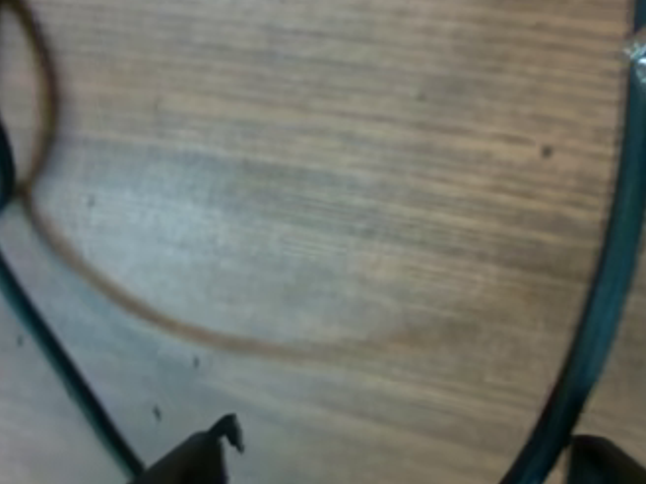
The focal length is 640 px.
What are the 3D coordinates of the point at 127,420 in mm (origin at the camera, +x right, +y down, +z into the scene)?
(-66, 61, 230)

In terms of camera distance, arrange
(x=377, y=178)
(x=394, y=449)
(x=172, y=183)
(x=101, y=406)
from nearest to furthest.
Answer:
(x=377, y=178)
(x=172, y=183)
(x=394, y=449)
(x=101, y=406)

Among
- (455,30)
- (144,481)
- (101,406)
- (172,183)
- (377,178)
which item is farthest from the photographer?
(101,406)

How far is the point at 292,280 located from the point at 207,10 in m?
0.07

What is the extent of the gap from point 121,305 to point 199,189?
5.7 cm

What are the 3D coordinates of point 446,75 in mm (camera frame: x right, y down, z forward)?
(23, -31, 118)

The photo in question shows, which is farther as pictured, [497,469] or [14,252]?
[14,252]

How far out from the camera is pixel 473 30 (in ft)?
0.37

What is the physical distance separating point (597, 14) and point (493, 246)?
2.07 inches

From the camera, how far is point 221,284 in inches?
6.84

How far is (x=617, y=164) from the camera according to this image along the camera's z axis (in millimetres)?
114

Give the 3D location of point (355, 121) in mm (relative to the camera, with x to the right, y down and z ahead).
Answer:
(7, -25, 131)

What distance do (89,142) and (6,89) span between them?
0.02 meters

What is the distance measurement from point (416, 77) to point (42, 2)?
8.4cm

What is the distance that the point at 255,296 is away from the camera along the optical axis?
0.17m

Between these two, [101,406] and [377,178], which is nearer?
[377,178]

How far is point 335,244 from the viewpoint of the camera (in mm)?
152

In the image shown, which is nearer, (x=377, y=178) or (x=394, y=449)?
(x=377, y=178)

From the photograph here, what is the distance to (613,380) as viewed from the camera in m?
0.14

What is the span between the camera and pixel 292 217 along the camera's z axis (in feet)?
0.50

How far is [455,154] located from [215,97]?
53 millimetres

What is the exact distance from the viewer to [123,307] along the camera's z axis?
195 mm

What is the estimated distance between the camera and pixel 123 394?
0.728ft
